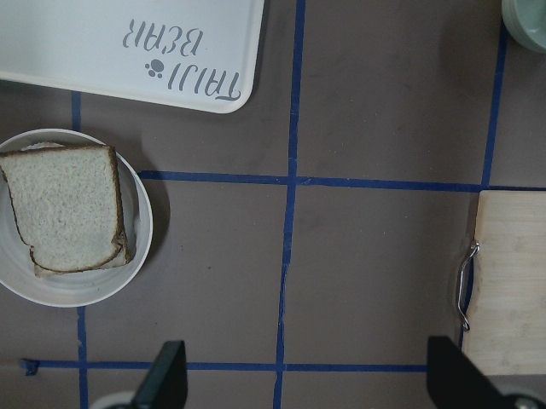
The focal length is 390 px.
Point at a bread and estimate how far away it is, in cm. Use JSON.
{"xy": [65, 195], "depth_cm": 42.2}
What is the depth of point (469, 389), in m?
0.114
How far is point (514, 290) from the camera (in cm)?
49.1
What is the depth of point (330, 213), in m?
0.476
